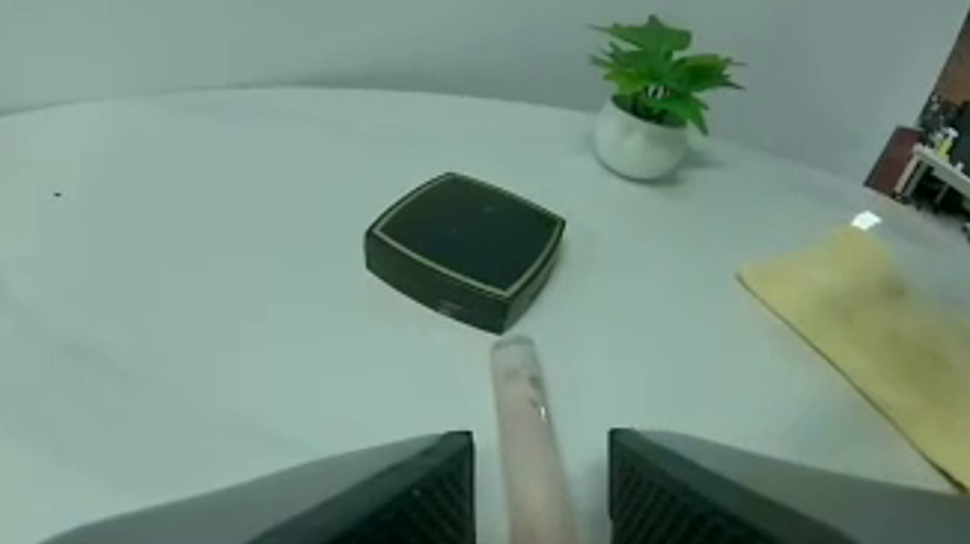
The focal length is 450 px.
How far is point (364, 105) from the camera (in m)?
0.293
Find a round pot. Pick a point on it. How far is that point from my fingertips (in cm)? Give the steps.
Where the fingertips would meet: at (579, 428), depth ≈ 11.0 cm
Round pot: at (635, 147), depth ≈ 26.9 cm
Ahead = object depth − fingertip depth = 26.9 − 11.0 = 15.9 cm
Right of the fingertips ≈ 4.5 cm
Down from the fingertips ≈ -10.0 cm
Distance = √(ahead² + right² + down²) = √(15.9² + 4.5² + (-10.0)²) = 19.3 cm
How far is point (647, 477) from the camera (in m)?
0.094
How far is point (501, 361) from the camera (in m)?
0.150
